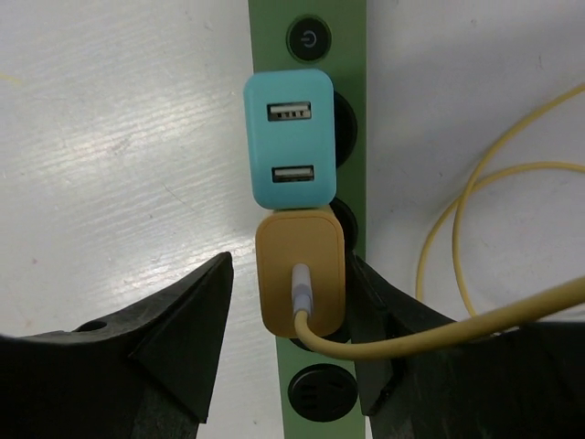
How far would I have to move to get from the surface at (x=102, y=248) to the surface at (x=397, y=252) in a straight line (cm)?
Answer:
15.8 cm
How far would I have to move to get from the surface at (x=105, y=38) to the surface at (x=3, y=281) in a straight line (cm)?
Answer:
14.4 cm
How far would I have to move to get from the surface at (x=331, y=133) to the surface at (x=279, y=38) in a straight line (cm)?
Answer:
5.8 cm
